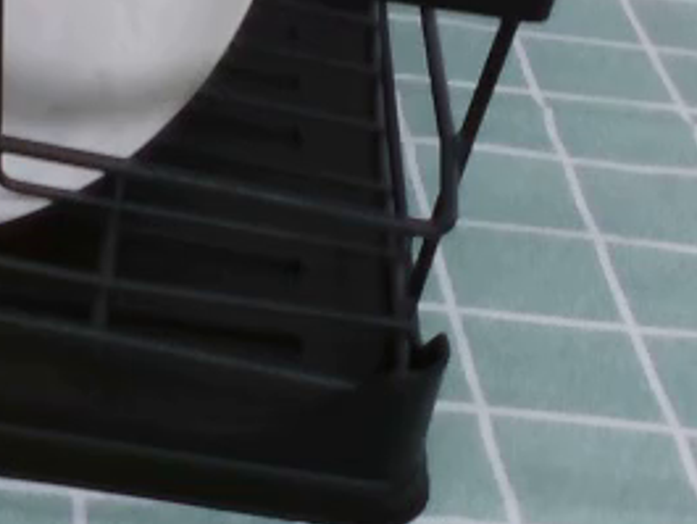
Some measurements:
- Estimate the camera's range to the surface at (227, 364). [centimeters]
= 36.0
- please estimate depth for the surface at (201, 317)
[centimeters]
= 38.8
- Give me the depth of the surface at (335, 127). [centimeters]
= 46.7
